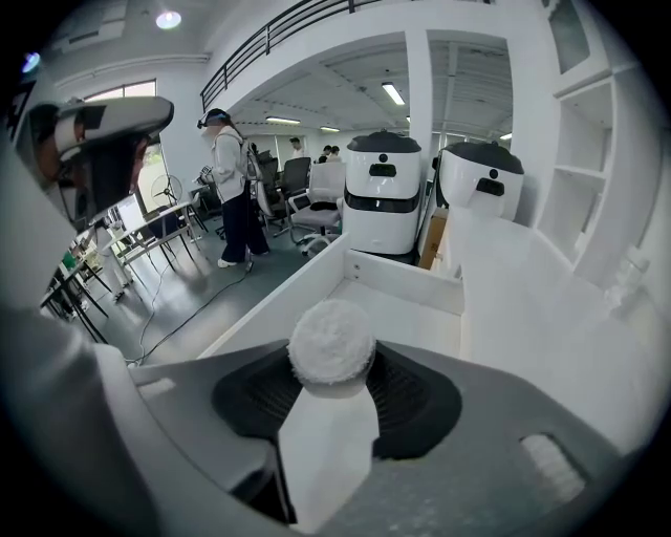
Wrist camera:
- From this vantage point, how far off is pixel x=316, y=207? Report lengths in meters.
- Seen from the camera, pixel x=316, y=207 lies at a depth of 1.601 meters.
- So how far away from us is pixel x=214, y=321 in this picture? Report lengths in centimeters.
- In this image, the depth of pixel x=214, y=321 is roughly 101.3 centimeters.
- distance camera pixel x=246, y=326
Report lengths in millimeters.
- The camera is separated from pixel x=246, y=326 by 173 millimeters.
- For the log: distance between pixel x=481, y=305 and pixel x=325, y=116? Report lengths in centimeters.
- Taking depth into account, pixel x=481, y=305 and pixel x=325, y=116 are 579.2 centimeters apart.
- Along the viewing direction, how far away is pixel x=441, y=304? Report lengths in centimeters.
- The range from the camera to pixel x=441, y=304 is 28.5 centimeters.
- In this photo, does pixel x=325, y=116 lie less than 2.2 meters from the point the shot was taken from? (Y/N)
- N
